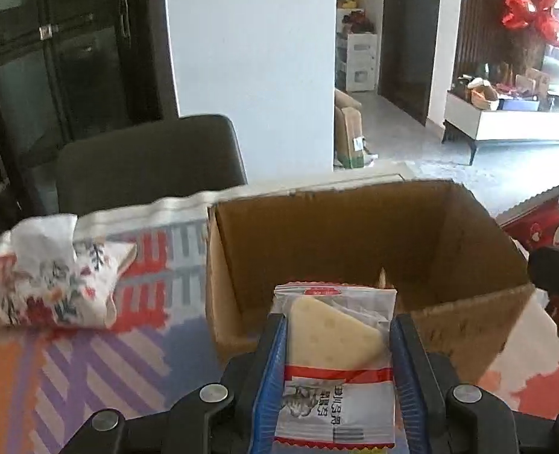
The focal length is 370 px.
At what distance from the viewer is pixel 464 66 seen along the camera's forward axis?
2150mm

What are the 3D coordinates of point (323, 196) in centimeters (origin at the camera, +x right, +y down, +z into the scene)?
(3.9, -2.7, 32.6)

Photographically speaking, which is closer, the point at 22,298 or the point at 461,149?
the point at 22,298

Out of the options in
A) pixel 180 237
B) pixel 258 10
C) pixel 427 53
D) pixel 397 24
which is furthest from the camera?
pixel 397 24

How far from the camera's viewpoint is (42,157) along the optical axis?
4.515 ft

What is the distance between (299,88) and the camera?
1339 mm

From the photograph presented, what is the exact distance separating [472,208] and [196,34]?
1159mm

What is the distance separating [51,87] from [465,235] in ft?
5.040

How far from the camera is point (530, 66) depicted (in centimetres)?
200.4

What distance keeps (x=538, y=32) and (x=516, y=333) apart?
2.483 metres

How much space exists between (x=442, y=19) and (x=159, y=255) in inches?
100.27

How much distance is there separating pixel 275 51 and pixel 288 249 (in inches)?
43.08

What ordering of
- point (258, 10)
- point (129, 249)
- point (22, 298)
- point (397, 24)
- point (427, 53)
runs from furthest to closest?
1. point (397, 24)
2. point (427, 53)
3. point (258, 10)
4. point (129, 249)
5. point (22, 298)

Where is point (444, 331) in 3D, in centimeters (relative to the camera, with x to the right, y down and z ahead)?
(11.0, 7.2, 22.7)

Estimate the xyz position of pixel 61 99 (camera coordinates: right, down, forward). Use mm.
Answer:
(-903, -504, 1257)

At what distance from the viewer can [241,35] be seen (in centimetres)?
117.7

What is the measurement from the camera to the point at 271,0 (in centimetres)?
112.0

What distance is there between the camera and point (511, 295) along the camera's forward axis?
0.214 metres

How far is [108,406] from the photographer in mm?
326

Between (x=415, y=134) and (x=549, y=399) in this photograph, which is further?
(x=415, y=134)

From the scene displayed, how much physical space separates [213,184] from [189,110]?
0.746 metres

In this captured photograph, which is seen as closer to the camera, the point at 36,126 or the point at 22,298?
the point at 22,298

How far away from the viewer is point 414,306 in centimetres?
38.6
